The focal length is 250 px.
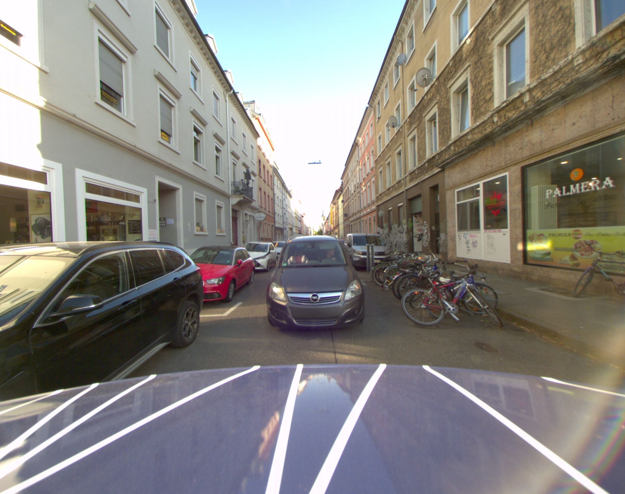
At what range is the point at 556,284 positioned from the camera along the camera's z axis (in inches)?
248

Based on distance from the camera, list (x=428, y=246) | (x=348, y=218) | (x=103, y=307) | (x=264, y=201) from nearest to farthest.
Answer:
1. (x=103, y=307)
2. (x=428, y=246)
3. (x=264, y=201)
4. (x=348, y=218)

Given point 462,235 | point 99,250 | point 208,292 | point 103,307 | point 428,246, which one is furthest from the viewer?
point 428,246

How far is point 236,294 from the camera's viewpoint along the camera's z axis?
700 cm

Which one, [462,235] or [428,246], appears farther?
[428,246]

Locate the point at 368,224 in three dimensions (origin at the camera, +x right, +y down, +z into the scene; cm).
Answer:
(648, -263, 2924)

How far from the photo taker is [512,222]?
7542 mm

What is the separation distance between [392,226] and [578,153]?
14914mm

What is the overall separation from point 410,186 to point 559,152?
951 centimetres

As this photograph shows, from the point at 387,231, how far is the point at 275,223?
17270 mm

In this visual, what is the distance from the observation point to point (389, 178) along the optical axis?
2049 centimetres

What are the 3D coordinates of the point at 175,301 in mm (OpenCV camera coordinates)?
(-1897, 751, 3308)

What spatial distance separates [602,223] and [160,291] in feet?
42.4

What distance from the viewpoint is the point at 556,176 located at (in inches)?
301

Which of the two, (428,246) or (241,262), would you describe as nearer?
(241,262)

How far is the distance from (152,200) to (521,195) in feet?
38.8

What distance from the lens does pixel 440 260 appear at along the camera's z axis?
482 inches

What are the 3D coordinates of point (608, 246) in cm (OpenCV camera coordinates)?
(595, -1, 526)

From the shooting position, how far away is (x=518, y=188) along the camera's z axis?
729 cm

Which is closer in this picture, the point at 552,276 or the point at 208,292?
the point at 208,292

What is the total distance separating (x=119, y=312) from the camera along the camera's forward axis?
96.9 inches

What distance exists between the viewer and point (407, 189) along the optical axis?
1602cm

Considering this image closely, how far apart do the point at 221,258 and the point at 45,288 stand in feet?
22.2
